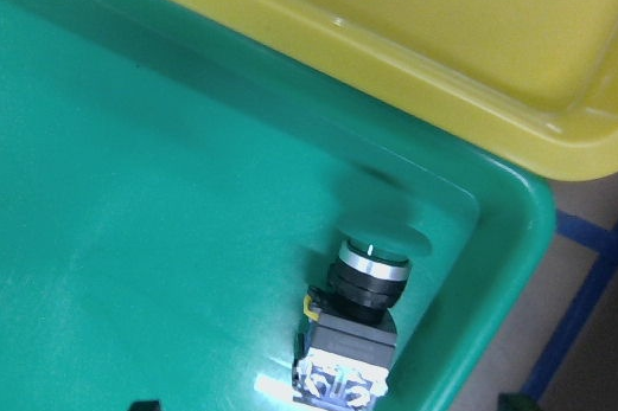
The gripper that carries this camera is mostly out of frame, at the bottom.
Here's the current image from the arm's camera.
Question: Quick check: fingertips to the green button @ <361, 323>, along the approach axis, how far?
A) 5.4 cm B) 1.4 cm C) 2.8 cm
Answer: A

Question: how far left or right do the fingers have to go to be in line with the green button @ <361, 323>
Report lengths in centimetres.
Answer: 1.8 cm to the right

